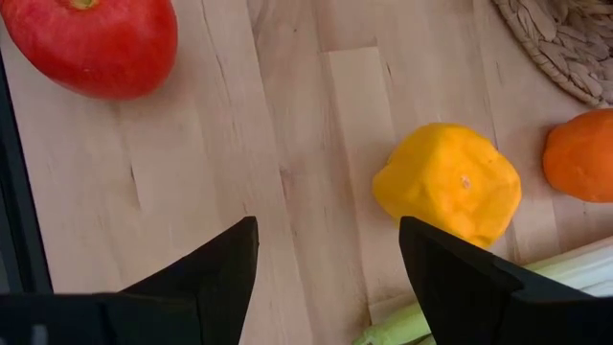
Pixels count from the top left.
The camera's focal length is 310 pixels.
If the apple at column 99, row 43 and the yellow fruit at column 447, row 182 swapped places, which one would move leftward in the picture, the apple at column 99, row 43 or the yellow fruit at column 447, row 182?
the yellow fruit
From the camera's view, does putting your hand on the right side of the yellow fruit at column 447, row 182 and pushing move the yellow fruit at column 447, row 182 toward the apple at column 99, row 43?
yes
